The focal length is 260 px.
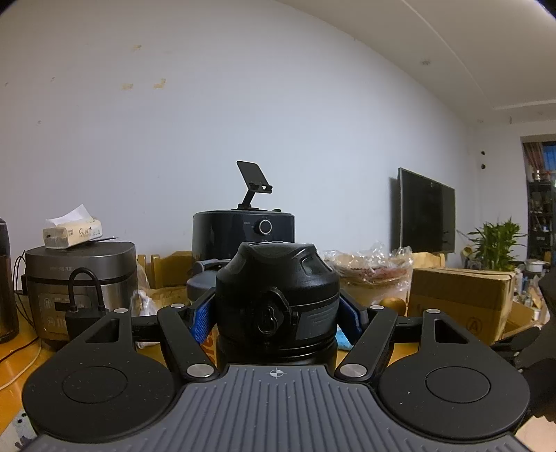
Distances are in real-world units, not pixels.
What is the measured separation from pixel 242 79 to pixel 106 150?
2.198 feet

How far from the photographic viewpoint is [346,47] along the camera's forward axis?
134.9 cm

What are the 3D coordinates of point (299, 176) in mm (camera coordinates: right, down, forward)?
(103, -268, 1188)

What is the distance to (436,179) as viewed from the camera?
1.878 m

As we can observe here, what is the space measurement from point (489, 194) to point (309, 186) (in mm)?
2757

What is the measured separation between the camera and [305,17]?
1185mm

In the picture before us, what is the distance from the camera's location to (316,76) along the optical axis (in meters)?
1.229

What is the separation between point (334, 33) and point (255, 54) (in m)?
0.704

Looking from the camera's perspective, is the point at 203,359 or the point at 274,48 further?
the point at 274,48

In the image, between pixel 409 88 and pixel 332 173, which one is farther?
pixel 409 88

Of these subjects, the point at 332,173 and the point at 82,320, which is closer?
the point at 82,320

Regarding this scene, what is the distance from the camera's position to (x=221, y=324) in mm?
115

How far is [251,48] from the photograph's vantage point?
103.4 centimetres

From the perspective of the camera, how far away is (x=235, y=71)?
1.005 metres

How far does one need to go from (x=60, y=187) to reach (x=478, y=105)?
339.9 centimetres

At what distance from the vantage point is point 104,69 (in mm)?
719

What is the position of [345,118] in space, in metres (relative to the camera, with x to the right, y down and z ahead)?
(0.387, -0.655, 1.329)

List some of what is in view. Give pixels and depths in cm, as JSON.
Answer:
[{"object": "black bottle", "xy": [277, 302], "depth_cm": 10.1}]
